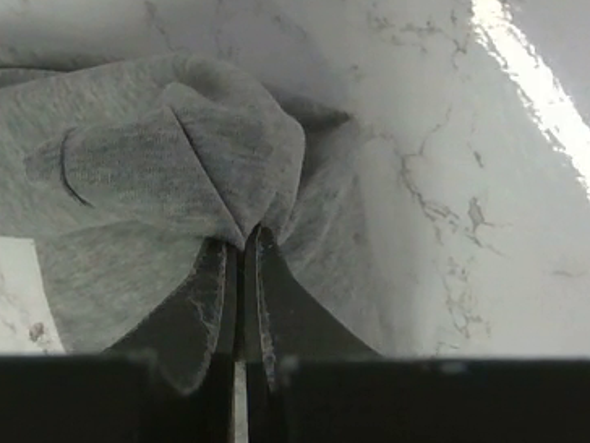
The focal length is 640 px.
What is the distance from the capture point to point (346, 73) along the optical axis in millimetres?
231

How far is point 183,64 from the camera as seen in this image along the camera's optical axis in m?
0.21

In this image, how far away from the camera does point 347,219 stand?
25.0 centimetres

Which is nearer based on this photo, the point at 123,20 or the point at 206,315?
the point at 206,315

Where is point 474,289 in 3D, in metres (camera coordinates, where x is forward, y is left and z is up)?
(0.257, -0.070, -0.026)

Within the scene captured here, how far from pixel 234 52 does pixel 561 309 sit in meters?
0.16

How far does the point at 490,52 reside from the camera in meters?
0.22

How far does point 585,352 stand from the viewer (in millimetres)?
259

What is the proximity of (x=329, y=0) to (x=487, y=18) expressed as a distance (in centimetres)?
5.4

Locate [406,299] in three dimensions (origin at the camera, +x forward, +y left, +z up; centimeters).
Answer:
(26.5, -4.4, -3.1)

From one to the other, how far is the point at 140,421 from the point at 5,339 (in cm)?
31.8

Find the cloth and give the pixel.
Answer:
(140, 154)

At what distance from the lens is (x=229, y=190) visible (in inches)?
5.69

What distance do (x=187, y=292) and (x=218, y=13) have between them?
15.7 centimetres

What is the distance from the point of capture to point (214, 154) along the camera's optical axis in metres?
0.14

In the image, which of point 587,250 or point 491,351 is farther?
point 491,351

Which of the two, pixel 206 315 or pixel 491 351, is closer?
pixel 206 315

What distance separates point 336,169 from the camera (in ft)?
0.78
